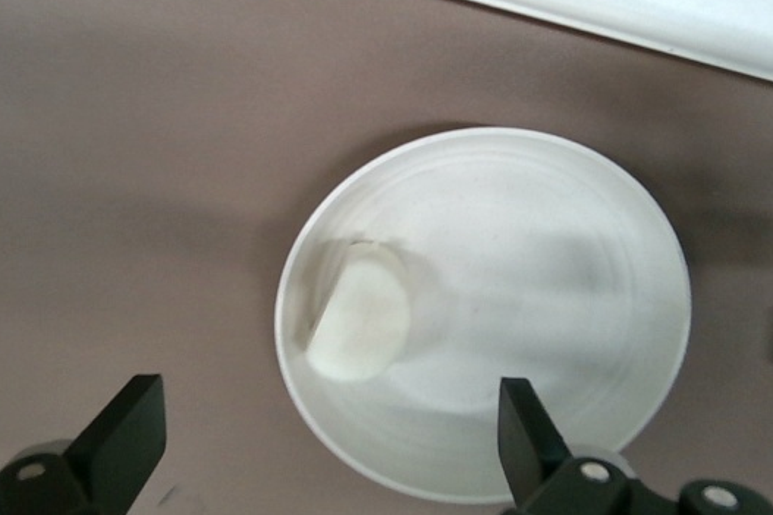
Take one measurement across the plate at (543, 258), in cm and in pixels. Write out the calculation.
Actual size: about 19.4 cm
Edge pixels: (291, 397), (669, 225)
Size in pixels = sqrt((669 - 291)^2 + (397 - 225)^2) = 415 px
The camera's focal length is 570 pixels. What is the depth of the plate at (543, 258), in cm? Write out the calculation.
Distance = focal length * actual size / size in pixels = 570 * 19.4 / 415 = 26.6 cm
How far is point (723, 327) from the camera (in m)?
0.290
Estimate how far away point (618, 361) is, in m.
0.284
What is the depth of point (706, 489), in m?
0.101
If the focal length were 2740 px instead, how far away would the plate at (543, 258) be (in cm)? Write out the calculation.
Distance = focal length * actual size / size in pixels = 2740 * 19.4 / 415 = 128.1 cm
